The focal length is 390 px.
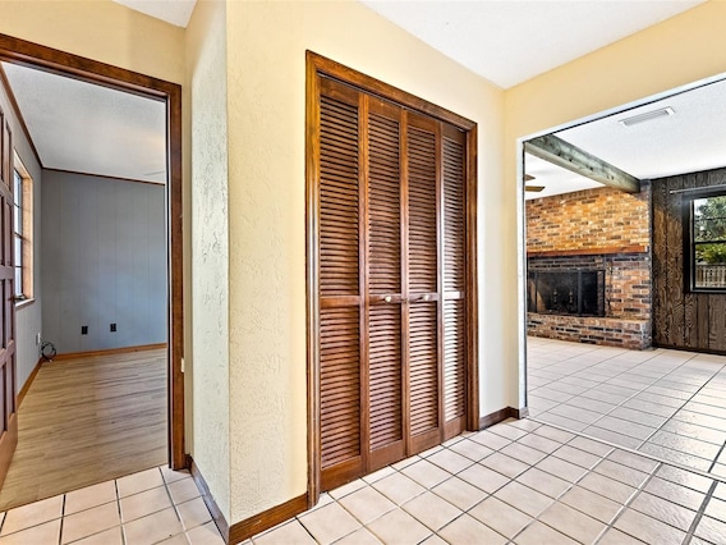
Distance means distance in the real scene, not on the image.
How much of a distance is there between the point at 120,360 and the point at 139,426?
2.57 m

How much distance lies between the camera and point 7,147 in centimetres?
234

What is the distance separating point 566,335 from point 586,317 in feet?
1.37

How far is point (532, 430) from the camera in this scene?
9.11 feet

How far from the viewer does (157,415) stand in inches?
117

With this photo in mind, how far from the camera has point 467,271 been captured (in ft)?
8.95

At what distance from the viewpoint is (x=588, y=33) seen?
2.34 metres

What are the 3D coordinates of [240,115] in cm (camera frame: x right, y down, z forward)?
(-51, -65, 159)

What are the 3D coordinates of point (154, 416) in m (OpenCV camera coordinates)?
(-1.61, 1.10, 2.93)

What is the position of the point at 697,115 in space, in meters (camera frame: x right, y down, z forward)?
(2.89, -1.36, 3.54)

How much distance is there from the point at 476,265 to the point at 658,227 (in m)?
4.80

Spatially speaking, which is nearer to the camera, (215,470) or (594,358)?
(215,470)

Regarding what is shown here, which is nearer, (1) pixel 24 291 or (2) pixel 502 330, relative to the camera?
(2) pixel 502 330

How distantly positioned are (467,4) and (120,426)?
11.3 ft

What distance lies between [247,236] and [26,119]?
3.19 metres

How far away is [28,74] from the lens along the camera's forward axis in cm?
252

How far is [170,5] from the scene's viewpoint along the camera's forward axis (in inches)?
75.6

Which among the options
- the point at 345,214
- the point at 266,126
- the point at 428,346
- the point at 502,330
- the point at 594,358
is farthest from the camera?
the point at 594,358

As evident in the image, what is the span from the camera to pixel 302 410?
5.87 ft

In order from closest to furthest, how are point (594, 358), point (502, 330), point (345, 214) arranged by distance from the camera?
point (345, 214)
point (502, 330)
point (594, 358)

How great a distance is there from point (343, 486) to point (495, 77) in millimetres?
2793

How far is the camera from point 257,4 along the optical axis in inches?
64.7
